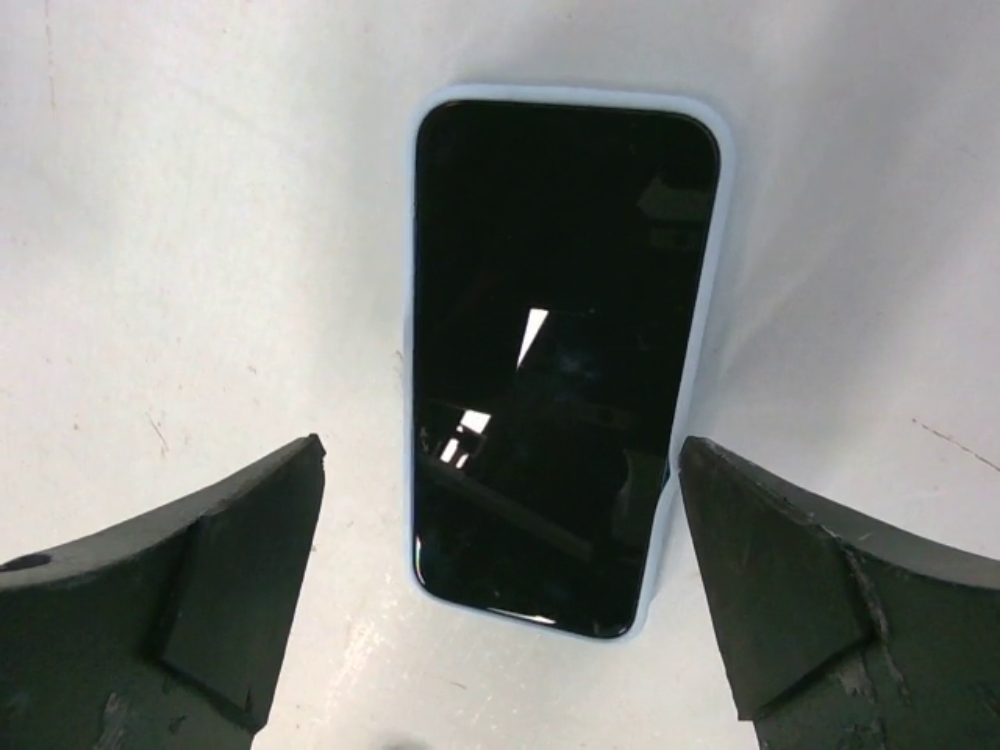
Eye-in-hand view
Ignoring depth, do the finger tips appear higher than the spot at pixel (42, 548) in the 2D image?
yes
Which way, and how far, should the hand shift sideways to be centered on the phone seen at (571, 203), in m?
0.017 meters to the right
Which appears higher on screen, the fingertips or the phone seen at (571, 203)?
the phone seen at (571, 203)
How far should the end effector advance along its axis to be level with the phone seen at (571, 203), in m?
roughly 0.044 meters
